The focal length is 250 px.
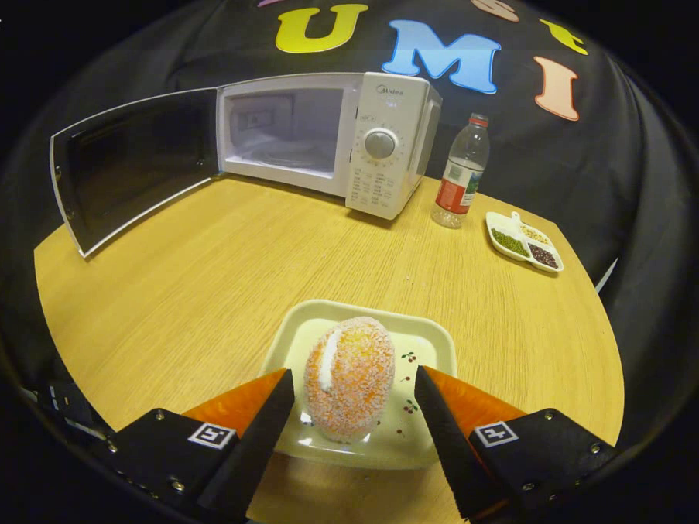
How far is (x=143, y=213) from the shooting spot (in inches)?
12.58

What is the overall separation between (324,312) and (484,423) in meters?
0.176

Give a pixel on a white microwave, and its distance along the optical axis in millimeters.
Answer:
(391,142), 276 millimeters

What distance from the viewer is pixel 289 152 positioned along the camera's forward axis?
413 millimetres

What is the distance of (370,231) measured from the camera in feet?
1.201

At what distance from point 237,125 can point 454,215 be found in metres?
0.462

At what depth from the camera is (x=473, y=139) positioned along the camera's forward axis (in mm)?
297

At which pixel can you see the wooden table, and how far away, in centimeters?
(205, 282), 24.8 centimeters

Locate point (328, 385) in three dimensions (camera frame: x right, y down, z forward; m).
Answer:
(-0.012, 0.081, 0.127)

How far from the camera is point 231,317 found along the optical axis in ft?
0.716

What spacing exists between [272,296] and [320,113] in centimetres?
33.5

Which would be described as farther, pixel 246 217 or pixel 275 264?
pixel 246 217

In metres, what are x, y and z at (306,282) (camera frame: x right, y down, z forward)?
(-0.047, 0.026, 0.267)

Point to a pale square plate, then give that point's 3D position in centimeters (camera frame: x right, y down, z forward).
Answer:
[430,351], at (7.6, 9.6, 21.4)

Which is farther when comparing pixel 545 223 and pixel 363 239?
pixel 545 223

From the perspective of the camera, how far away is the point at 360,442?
13.8cm

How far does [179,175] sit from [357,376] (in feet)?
1.600

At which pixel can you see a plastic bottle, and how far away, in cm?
(462, 172), 33.5 cm

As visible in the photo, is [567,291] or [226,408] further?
[567,291]

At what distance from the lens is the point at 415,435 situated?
144mm

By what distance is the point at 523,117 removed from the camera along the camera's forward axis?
0.494 m
